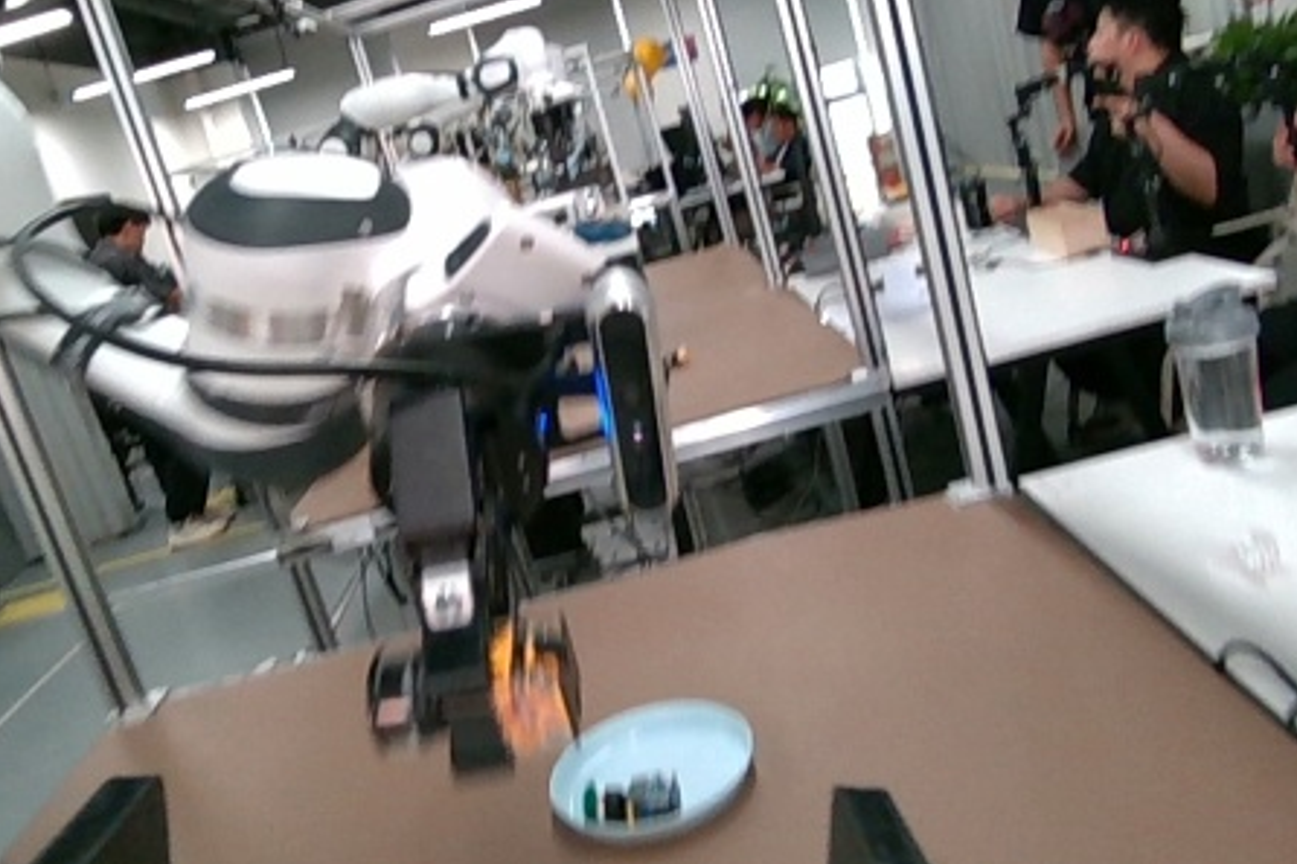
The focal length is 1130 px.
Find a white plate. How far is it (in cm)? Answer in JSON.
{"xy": [696, 743], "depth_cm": 100.3}
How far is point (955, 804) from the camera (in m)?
0.847
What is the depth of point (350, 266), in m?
0.486
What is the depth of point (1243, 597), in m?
1.009
